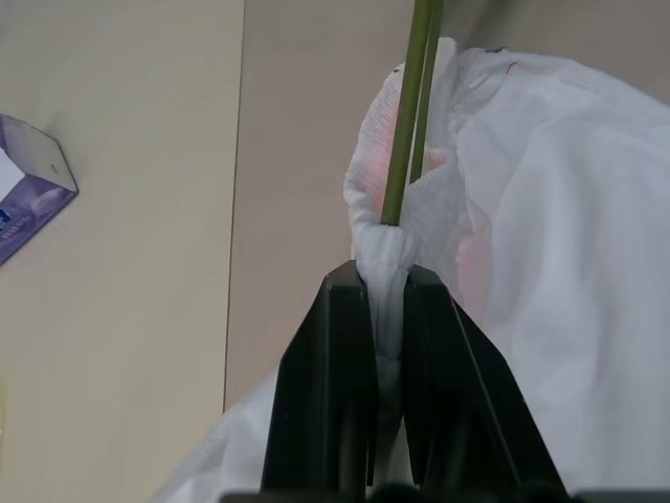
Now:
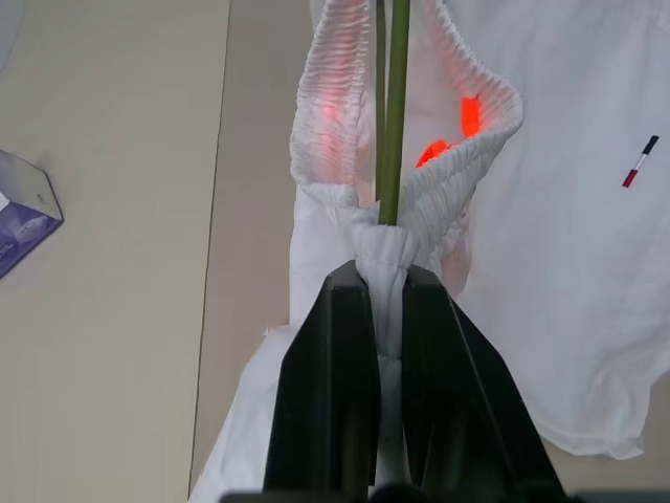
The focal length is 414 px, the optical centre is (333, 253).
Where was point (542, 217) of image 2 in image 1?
[591, 210]
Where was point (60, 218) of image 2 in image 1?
[75, 190]
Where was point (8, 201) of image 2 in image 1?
[23, 174]
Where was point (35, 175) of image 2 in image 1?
[46, 143]
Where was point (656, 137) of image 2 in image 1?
out of view
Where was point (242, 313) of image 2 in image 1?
[271, 298]
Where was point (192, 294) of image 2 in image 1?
[216, 275]
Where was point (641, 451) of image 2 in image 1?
out of view
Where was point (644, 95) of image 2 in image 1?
out of view
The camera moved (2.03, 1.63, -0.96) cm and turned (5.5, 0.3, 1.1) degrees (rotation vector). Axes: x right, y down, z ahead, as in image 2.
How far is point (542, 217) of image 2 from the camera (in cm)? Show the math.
Same point in image 1: (591, 210)
Lens distortion: small
Corrected for the turn = (591, 210) rotated by (-5.5, -0.3, -1.1) degrees = (586, 245)
Parallax in x = 586 − 542 = 44 px
Pixels from centre = 586 − 333 = 253 px
Depth = (focal length × move right − pixels from centre × move ahead) / parallax = (414 × 2.03 − 253 × (-0.96)) / 44 = (840.42 − (-242.88)) / 44 = 1083.3 / 44 = 24.6 cm
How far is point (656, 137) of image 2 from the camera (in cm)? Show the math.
Same point in image 1: out of view, so can't triangulate
Estimated depth ≈ 23.4 cm
